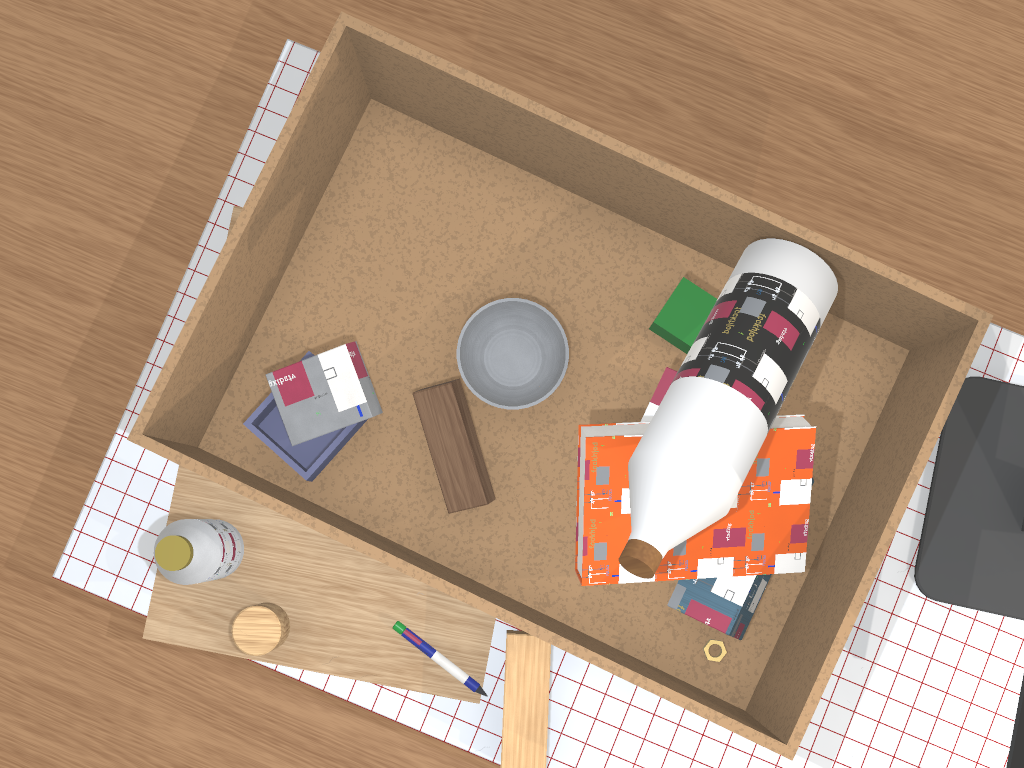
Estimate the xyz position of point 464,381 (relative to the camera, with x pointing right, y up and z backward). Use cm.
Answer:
(-4.5, 0.2, -140.1)

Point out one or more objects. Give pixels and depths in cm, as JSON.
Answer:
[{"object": "bowl", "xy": [512, 353], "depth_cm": 144.1}, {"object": "block", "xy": [683, 315], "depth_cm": 139.6}]

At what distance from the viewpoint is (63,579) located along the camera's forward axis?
1.429 m

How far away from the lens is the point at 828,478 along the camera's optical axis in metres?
1.433

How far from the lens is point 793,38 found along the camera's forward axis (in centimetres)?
210.0

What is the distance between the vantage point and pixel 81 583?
142.9cm

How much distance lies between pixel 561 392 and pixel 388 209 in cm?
24.7

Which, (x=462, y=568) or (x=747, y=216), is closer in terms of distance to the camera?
(x=747, y=216)

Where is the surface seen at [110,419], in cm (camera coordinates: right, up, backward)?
(-55.4, -4.9, -205.3)

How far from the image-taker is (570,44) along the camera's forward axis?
82.69 inches

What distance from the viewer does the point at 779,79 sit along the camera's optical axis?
209.5 cm

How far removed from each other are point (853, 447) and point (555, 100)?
0.846 meters

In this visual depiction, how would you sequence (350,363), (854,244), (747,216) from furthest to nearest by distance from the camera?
1. (854,244)
2. (350,363)
3. (747,216)

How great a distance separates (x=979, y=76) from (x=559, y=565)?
109.1 cm

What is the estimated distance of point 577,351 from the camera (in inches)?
56.89

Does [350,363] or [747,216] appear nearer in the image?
[747,216]

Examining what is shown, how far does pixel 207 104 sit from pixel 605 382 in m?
0.920

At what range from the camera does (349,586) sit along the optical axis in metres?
1.428
